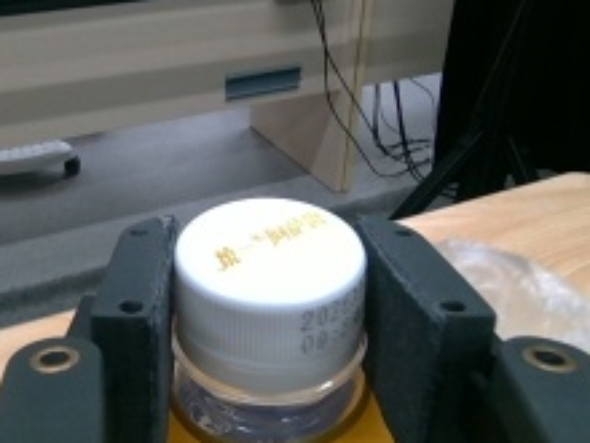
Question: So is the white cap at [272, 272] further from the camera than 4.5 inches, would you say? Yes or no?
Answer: no

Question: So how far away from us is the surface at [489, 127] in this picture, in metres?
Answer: Roughly 1.487 metres from the viewpoint.

